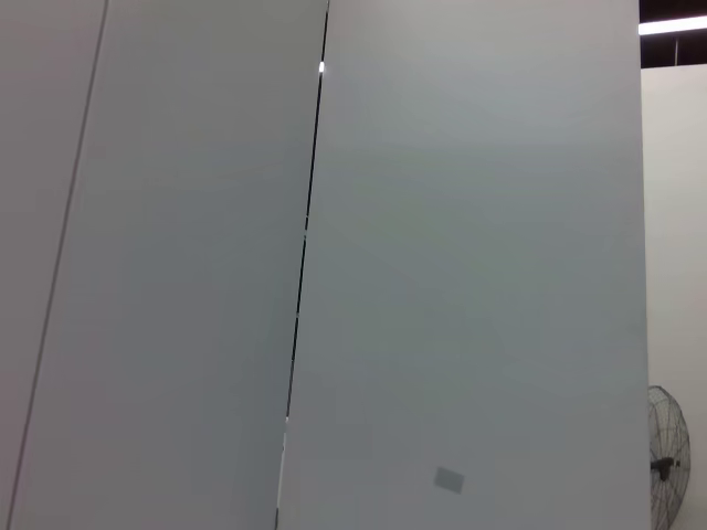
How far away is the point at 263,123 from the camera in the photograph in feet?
2.518

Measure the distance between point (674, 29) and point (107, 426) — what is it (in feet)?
10.967

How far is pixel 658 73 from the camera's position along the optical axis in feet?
8.931

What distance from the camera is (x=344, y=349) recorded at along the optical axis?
2.680 feet

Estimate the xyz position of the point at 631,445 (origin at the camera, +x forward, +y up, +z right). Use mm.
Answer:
(696, -182, 292)

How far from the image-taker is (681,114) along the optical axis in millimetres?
2713

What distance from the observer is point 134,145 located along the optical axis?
1.841ft

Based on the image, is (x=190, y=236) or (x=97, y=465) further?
(x=190, y=236)

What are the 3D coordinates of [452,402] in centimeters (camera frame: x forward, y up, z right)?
(76.2, -15.2, 12.0)

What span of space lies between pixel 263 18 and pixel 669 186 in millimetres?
2288

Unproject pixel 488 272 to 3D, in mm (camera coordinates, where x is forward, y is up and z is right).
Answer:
(783, -5, 166)

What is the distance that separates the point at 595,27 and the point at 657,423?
2031 millimetres

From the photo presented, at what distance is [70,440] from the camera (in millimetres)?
498

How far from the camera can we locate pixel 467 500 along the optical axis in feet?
2.405

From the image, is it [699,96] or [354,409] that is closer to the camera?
[354,409]

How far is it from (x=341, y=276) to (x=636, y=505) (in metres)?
0.406

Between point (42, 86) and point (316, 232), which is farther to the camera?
point (316, 232)

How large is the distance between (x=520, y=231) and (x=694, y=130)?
90.03 inches

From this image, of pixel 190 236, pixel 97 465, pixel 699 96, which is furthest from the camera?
pixel 699 96

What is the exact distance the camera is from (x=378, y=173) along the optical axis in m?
0.857

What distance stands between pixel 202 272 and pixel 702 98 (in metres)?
2.673

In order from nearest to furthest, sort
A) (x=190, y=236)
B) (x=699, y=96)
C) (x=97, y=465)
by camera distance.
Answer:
(x=97, y=465), (x=190, y=236), (x=699, y=96)

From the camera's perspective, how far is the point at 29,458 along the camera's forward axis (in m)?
0.464
